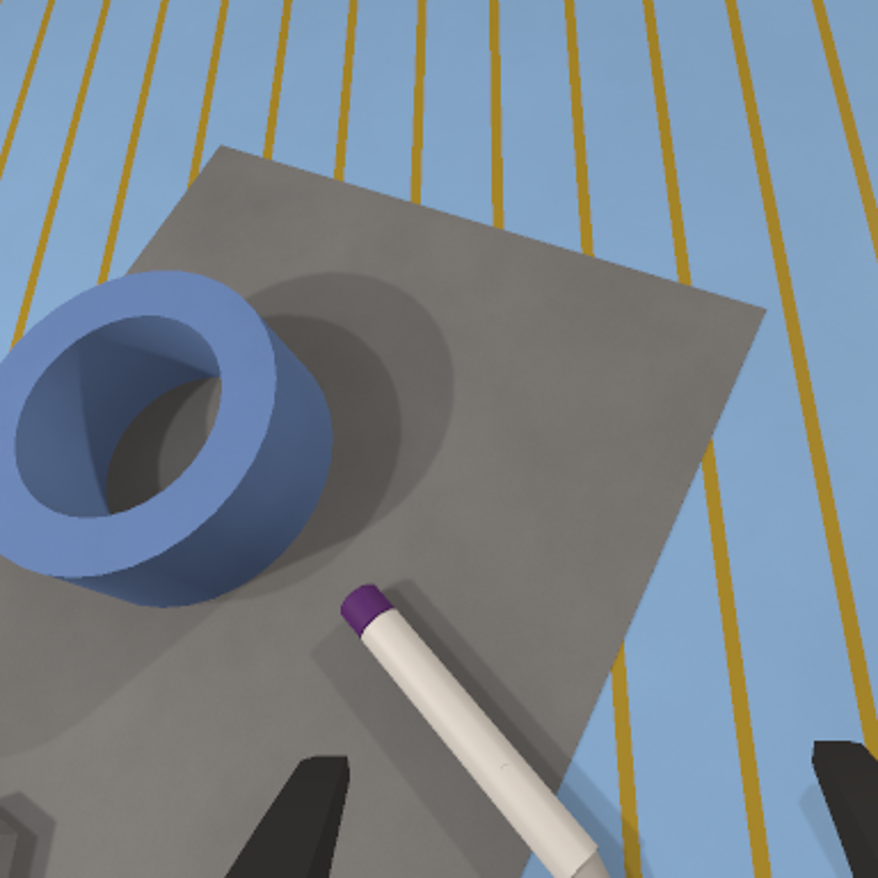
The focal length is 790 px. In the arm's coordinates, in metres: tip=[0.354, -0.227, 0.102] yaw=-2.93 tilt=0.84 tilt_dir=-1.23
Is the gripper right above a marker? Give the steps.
Marker: at (474, 737)
Going straight down, the gripper lands at: (624, 768)
Gap right in the picture ≈ -0.044 m
Gap up in the picture ≈ 0.009 m
Picture right, in the arm's axes = (cos(yaw), sin(yaw)) = (cos(-2.93), sin(-2.93)) = (-0.978, -0.210)
Picture up, in the arm's axes = (-sin(yaw), cos(yaw)) = (0.210, -0.978)
Move = gap right · picture right + gap up · picture up = -0.044 · (-0.978, -0.210) + 0.009 · (0.210, -0.978) = (0.045, 0.000) m
Target = tip + move = (0.354, -0.227) + (0.045, 0.000) = (0.399, -0.227) m
Length of the move = √(0.045² + 0.000²) = 0.045 m
Lined up (within 0.02 m)? 0.045 ≥ 0.02, so no
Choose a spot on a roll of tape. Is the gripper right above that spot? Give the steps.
Roll of tape: at (85, 412)
Going straight down, the gripper lands at: (624, 768)
Gap right in the picture ≈ -0.196 m
Gap up in the picture ≈ 0.131 m
Picture right, in the arm's axes = (cos(yaw), sin(yaw)) = (cos(-2.93), sin(-2.93)) = (-0.978, -0.210)
Picture up, in the arm's axes = (-sin(yaw), cos(yaw)) = (0.210, -0.978)
Move = gap right · picture right + gap up · picture up = -0.196 · (-0.978, -0.210) + 0.131 · (0.210, -0.978) = (0.219, -0.087) m
Target = tip + move = (0.354, -0.227) + (0.219, -0.087) = (0.573, -0.314) m
Length of the move = √(0.219² + (-0.087)²) = 0.236 m
Lined up (within 0.02 m)? 0.236 ≥ 0.02, so no
